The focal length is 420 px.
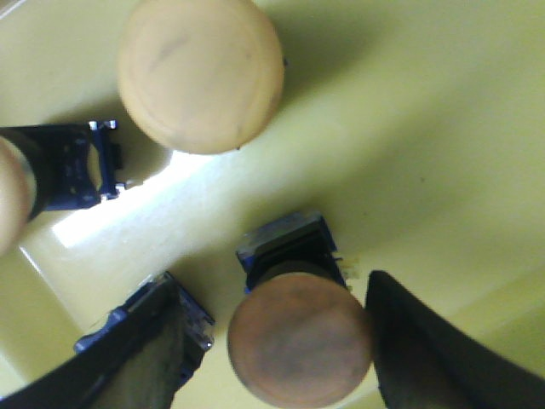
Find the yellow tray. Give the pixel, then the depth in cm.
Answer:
(443, 128), 16.9 cm

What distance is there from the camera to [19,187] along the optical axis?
103 mm

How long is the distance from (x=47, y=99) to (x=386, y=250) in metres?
0.15

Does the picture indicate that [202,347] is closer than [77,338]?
Yes

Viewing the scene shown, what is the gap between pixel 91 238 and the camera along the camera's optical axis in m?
0.18

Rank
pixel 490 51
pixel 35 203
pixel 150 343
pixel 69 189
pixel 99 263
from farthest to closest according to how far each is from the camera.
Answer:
1. pixel 99 263
2. pixel 490 51
3. pixel 69 189
4. pixel 35 203
5. pixel 150 343

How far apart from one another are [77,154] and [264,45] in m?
0.07

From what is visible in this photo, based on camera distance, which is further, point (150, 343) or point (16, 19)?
point (16, 19)

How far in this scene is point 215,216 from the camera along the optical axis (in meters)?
0.18

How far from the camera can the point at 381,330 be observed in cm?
10.2

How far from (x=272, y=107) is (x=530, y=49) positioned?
12.1cm

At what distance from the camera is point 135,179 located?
177 mm

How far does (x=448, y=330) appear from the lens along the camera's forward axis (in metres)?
0.08

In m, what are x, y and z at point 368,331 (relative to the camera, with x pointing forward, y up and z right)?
(0.105, -0.034, 0.025)

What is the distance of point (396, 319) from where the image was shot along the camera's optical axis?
0.09 metres

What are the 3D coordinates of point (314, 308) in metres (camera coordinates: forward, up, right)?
(0.102, -0.028, 0.011)

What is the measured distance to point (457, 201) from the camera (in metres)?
0.17

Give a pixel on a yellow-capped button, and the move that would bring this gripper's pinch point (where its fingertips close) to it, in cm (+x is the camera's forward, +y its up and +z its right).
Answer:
[298, 336], offset (-1.4, -0.3, 0.4)

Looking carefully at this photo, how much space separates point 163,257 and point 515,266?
0.15 meters
